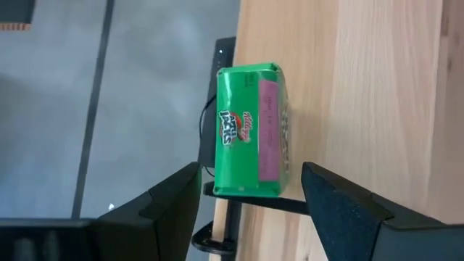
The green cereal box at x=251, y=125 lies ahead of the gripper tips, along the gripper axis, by 0.022 m.
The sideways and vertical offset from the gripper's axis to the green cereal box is 0.000 m left and 0.016 m up.
